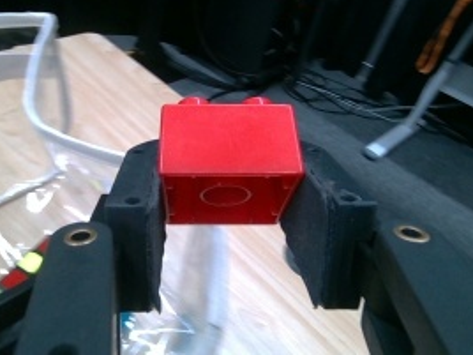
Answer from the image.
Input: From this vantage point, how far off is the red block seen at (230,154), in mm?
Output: 87
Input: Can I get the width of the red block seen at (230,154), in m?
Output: 0.032
